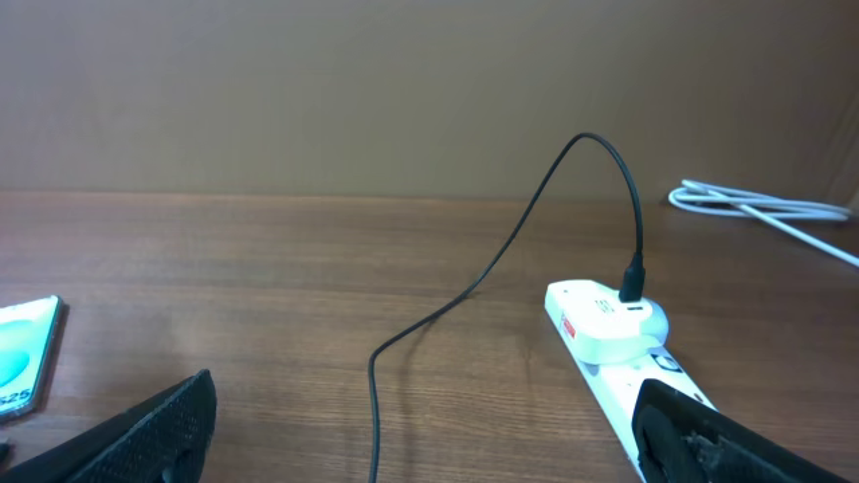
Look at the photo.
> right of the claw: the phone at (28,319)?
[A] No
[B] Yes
[A] No
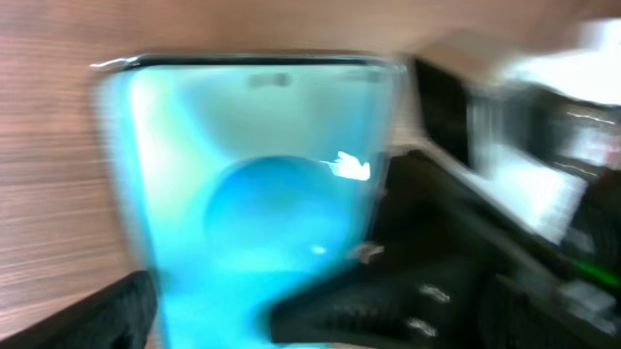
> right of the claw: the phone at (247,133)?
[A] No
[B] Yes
[A] No
